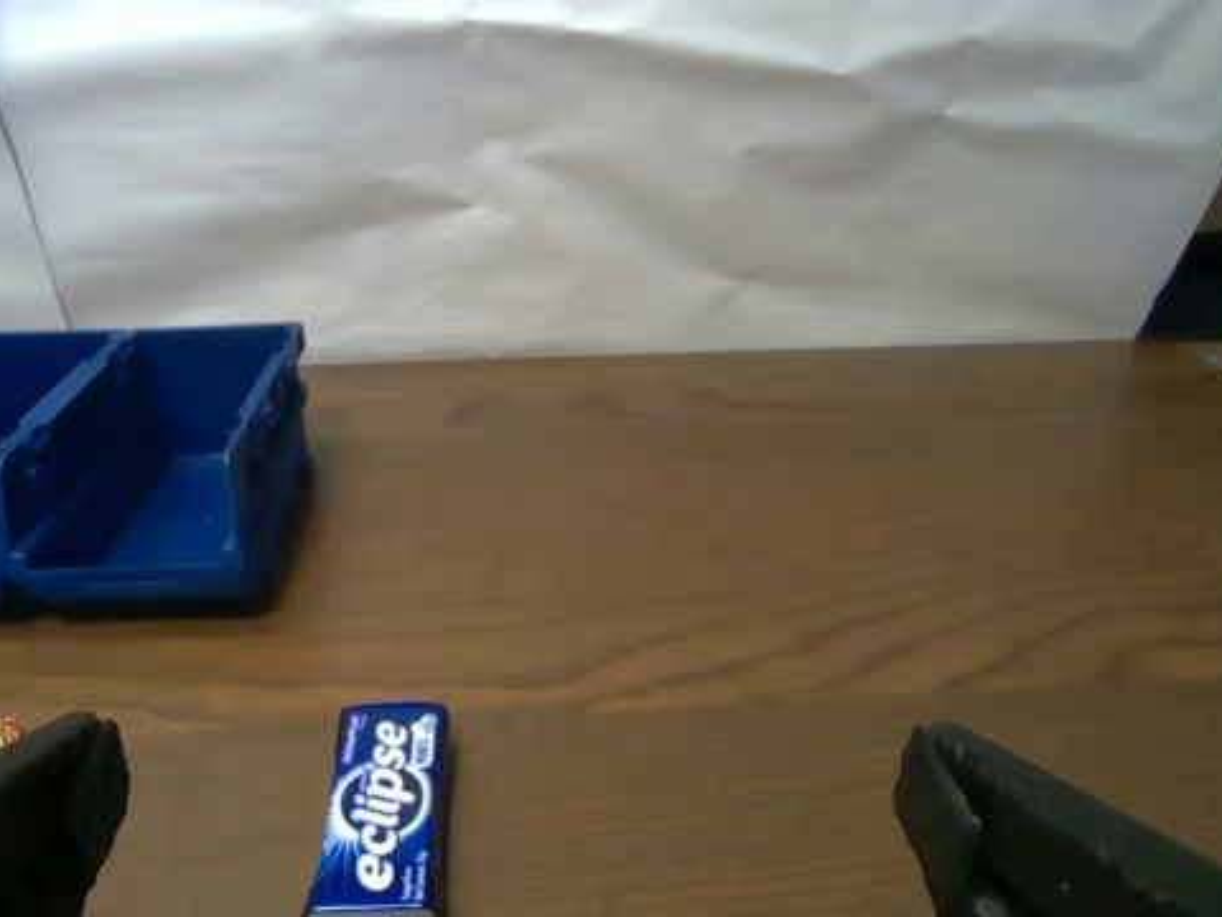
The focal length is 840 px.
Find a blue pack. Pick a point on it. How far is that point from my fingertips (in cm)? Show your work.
Where the fingertips would meet: pixel (522, 723), depth: about 9.9 cm
Blue pack: pixel (380, 874), depth: about 24.4 cm
Ahead = object depth - fingertip depth = 24.4 - 9.9 = 14.5 cm
Right of the fingertips: about -4.1 cm
Down from the fingertips: about 8.9 cm
Total distance = sqrt(ahead^2 + right^2 + down^2) = sqrt(14.5^2 + (-4.1)^2 + 8.9^2) = 17.5 cm
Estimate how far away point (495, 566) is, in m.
0.408
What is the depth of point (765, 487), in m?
0.466
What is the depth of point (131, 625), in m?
0.372
